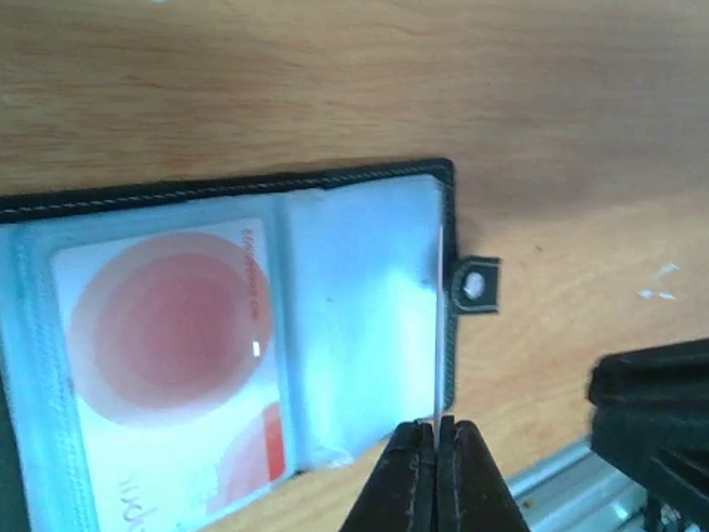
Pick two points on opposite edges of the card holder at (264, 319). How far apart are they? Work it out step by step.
Real size: about 9.8 cm
Edges: (215, 181), (243, 504)
Size in pixels = sqrt((243 - 215)^2 + (504 - 181)^2) = 324 px
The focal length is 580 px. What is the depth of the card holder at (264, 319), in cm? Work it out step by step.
Depth = focal length * real size / size in pixels = 580 * 9.8 / 324 = 17.5 cm
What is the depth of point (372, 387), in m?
0.205
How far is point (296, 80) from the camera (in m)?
0.176
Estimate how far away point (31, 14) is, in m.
0.131
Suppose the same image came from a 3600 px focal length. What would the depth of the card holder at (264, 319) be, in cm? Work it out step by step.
Depth = focal length * real size / size in pixels = 3600 * 9.8 / 324 = 108.9 cm
